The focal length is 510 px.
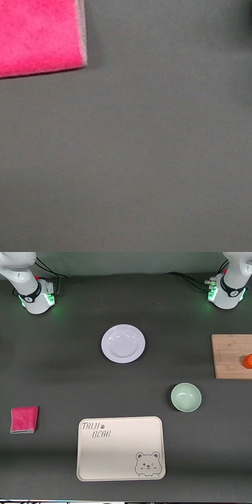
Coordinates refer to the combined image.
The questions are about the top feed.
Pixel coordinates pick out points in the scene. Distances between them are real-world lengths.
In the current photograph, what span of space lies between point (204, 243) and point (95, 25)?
284 mm

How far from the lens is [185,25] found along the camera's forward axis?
0.567m

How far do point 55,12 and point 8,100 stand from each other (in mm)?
111

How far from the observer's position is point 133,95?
1.885 feet

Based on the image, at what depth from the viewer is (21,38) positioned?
536 millimetres

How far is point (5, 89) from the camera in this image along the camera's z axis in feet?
1.840

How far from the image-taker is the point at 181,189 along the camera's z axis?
0.598 m

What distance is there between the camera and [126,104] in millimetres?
576

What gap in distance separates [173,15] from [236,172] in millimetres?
193

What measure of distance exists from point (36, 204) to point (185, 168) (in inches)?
7.00

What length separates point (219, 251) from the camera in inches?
24.18

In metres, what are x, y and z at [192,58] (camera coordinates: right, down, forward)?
(0.071, -0.074, 0.574)

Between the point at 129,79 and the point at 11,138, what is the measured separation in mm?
149

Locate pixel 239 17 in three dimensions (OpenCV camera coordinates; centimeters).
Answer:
(12.1, -11.7, 57.1)

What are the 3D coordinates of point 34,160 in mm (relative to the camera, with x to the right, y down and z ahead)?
(-105, 40, 577)

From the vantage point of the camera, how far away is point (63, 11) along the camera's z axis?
21.09 inches

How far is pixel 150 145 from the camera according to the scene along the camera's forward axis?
0.586 m

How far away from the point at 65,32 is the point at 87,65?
46 millimetres
